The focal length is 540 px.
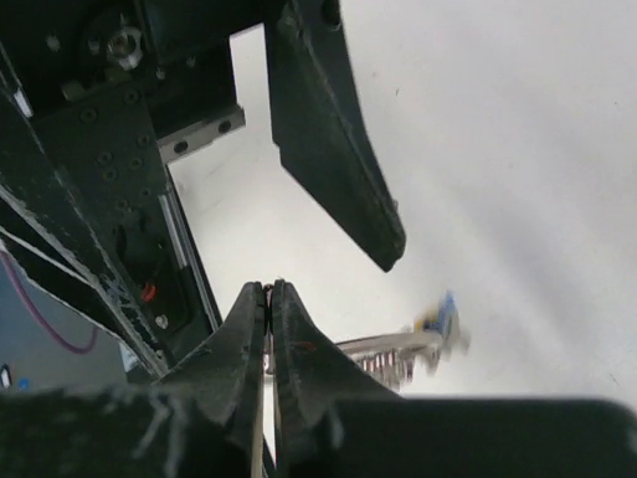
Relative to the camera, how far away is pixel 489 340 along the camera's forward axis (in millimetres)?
409

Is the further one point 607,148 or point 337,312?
point 337,312

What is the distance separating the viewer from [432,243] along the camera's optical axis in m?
0.45

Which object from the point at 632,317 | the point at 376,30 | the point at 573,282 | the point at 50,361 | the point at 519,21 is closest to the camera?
the point at 632,317

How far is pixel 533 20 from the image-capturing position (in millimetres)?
459

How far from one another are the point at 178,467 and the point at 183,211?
615 mm

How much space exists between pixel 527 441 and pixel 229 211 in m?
0.57

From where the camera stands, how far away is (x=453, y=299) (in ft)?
1.41

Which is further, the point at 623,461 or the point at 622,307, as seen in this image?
the point at 622,307

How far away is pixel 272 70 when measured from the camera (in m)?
0.18

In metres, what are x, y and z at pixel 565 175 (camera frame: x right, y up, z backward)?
(0.183, 0.047, -0.412)

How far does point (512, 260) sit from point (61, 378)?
56.2 cm

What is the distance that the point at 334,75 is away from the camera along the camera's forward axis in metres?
0.16

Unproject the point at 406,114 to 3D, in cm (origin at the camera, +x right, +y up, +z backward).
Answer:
(8.0, 11.4, -49.9)

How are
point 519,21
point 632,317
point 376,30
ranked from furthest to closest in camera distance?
point 376,30 → point 519,21 → point 632,317

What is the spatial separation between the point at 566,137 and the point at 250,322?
38.3cm

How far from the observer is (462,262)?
17.14 inches

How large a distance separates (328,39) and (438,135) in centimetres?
33.1

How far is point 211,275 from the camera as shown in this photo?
57.4cm

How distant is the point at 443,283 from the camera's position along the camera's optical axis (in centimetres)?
43.9

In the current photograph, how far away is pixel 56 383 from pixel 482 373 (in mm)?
536

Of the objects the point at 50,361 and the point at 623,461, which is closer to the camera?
the point at 623,461

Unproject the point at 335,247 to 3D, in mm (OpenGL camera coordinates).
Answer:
(15, -8, -501)
